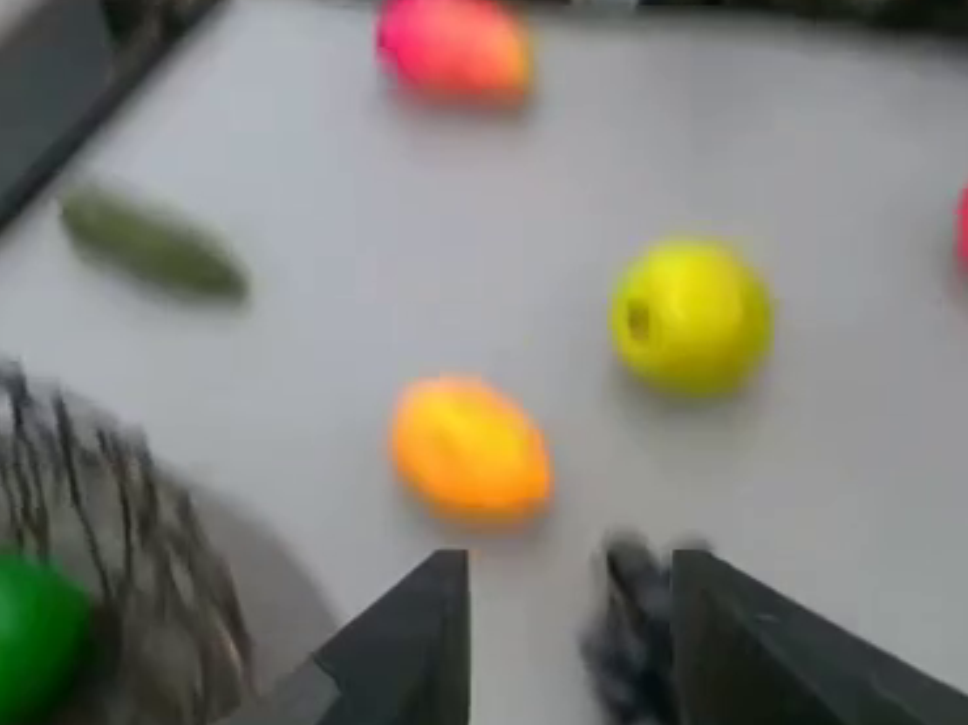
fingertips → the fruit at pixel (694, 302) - 11.3 inches
